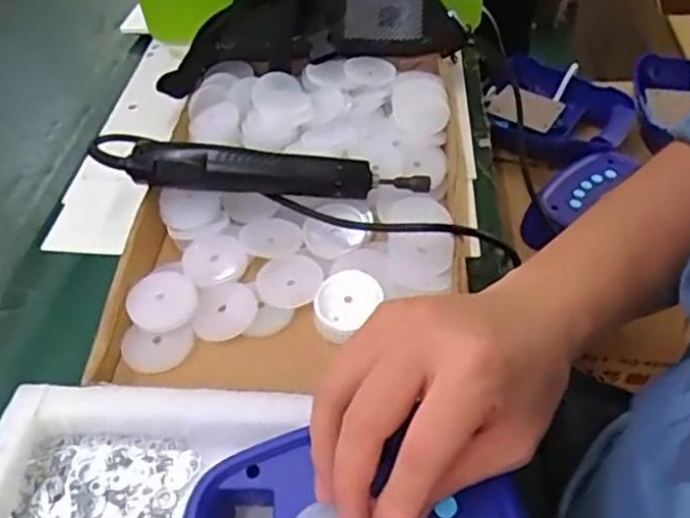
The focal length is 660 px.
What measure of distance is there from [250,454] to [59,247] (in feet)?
0.991

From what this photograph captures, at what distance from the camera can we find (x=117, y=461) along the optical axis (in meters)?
0.401

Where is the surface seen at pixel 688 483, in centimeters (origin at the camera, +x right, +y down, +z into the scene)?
(14.6, 9.5, 29.1)

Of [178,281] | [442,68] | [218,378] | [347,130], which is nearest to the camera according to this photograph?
[218,378]

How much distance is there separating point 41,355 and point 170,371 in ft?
0.359

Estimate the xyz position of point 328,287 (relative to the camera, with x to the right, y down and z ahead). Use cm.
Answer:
(-1.3, 2.1, 49.5)

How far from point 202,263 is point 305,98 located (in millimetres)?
207

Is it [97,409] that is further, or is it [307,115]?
[307,115]

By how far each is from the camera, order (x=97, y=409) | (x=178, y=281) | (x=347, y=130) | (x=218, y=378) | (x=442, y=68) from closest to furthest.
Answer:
(x=97, y=409) < (x=218, y=378) < (x=178, y=281) < (x=347, y=130) < (x=442, y=68)

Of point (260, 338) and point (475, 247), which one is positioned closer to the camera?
point (260, 338)

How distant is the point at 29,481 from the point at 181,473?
8.9cm

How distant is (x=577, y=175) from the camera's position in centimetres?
70.8

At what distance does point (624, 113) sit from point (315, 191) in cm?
46.1

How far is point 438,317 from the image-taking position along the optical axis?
296 mm

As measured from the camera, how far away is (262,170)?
54.5 cm

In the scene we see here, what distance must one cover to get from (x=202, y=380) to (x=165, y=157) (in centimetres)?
18.8

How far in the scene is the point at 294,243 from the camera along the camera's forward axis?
0.540 metres

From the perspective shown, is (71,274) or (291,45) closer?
(71,274)

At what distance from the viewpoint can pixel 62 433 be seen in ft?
1.350

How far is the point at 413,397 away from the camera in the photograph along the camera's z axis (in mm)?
294

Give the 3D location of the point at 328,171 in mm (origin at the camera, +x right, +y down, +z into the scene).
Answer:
(-14, -73, 549)

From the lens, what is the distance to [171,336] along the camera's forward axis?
487 millimetres

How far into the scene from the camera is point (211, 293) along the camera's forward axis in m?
0.507
